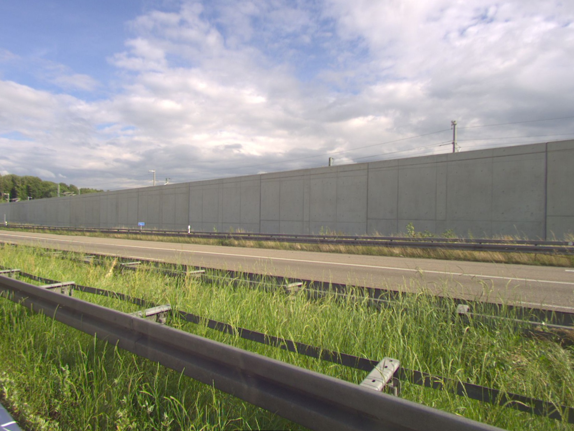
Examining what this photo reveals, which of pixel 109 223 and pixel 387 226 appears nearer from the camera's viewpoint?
pixel 387 226

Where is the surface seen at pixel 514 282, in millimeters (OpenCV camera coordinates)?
(6067, 1738, 9997)

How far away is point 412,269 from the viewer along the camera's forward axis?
12704 mm

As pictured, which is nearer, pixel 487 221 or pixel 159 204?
pixel 487 221

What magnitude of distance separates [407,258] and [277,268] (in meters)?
7.86

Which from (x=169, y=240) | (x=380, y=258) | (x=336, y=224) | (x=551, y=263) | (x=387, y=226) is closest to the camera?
(x=551, y=263)

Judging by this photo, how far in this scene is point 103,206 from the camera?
48567 mm

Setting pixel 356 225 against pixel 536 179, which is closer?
pixel 536 179

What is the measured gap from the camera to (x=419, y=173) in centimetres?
2381

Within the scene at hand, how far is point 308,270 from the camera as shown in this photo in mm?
12015

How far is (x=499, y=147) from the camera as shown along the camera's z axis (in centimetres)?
2127

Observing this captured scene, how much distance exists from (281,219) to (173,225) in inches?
593

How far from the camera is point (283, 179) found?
99.1 feet

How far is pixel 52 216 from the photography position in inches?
2335

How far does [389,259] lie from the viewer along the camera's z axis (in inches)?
655

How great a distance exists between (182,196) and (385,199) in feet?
73.5

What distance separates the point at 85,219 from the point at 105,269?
171 feet

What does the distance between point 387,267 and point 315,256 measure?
4.61m

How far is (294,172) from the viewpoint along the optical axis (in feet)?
97.1

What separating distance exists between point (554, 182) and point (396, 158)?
8.43 m

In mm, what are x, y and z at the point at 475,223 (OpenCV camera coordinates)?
(11079, 485, 21923)

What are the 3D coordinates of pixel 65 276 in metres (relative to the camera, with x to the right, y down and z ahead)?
(-4.34, 1.16, 6.75)

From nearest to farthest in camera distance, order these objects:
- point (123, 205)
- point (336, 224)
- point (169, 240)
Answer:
point (336, 224), point (169, 240), point (123, 205)
